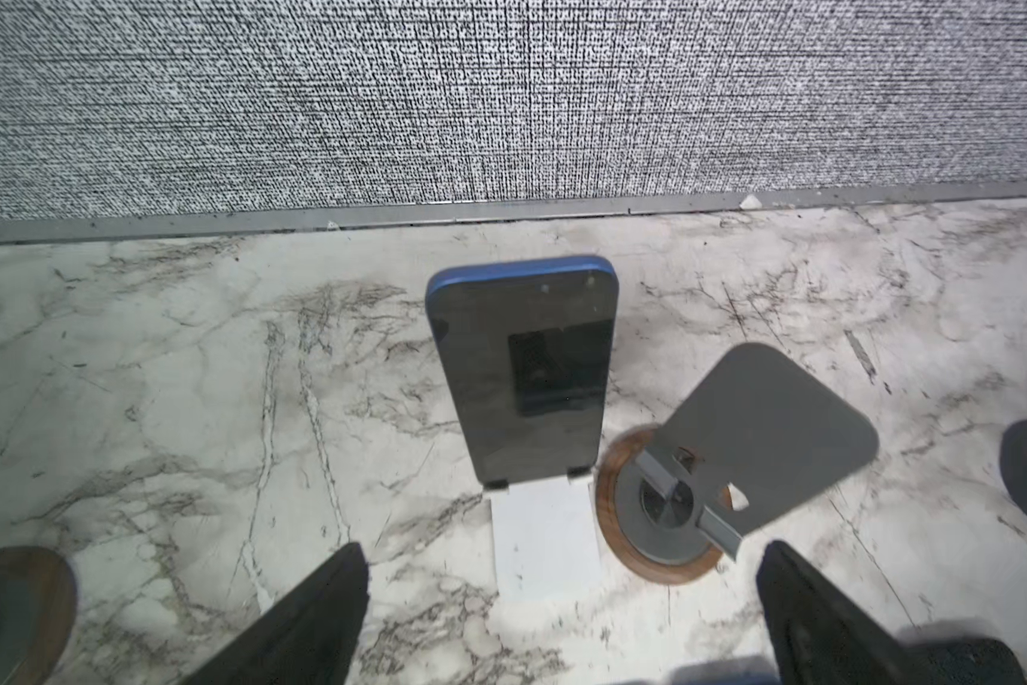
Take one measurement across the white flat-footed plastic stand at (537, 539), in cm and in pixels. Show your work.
Physical size ≈ 6.8 cm
Edge pixels: (493, 545), (597, 533)
Size in the image = sqrt((597 - 493)^2 + (545 - 533)^2) = 105 px
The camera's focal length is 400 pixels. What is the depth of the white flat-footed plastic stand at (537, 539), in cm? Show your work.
Distance = focal length * physical size / size in the image = 400 * 6.8 / 105 = 25.9 cm
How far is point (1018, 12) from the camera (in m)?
0.312
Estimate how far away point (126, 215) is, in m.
0.377
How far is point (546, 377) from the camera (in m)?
0.177
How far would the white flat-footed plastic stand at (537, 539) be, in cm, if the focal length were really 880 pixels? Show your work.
Distance = focal length * physical size / size in the image = 880 * 6.8 / 105 = 57.0 cm
